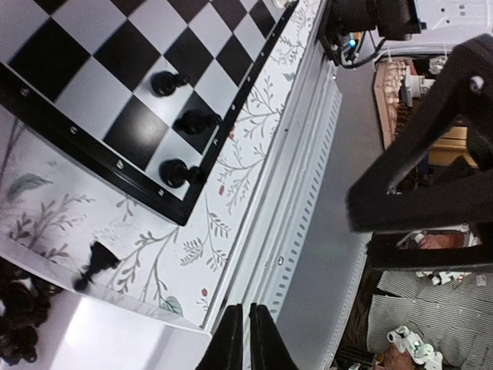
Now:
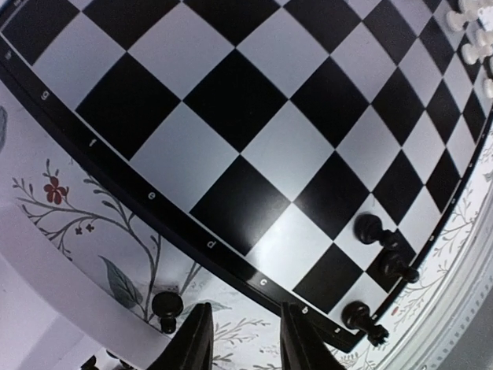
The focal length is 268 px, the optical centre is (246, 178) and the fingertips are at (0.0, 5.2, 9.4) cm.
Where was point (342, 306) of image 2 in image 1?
[157, 164]
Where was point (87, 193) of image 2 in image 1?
out of view
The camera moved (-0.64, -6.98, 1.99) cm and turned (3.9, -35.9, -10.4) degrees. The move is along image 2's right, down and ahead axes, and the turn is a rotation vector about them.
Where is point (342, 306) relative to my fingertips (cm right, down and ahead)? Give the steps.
Match in image 1: (157, 164)
Lens distortion: too large to triangulate
Depth: about 13.2 cm
Right of the camera: about 5.4 cm
Down from the camera: about 7.1 cm
From the fingertips = (right, down, depth) - fingertips = (5.4, 7.1, 13.2) - (0.0, 5.2, 9.4) = (5.4, 1.9, 3.8) cm
If I closed now, would that point be between the fingertips? no
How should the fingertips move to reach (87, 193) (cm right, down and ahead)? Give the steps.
Match in image 1: out of view, so can't triangulate
Depth: about 11.0 cm
Right of the camera: about -7.4 cm
Down from the camera: about 0.7 cm
From the fingertips = (right, down, depth) - fingertips = (-7.4, 0.7, 11.0) - (0.0, 5.2, 9.4) = (-7.4, -4.5, 1.6) cm
If I closed now, would that point be between the fingertips? no
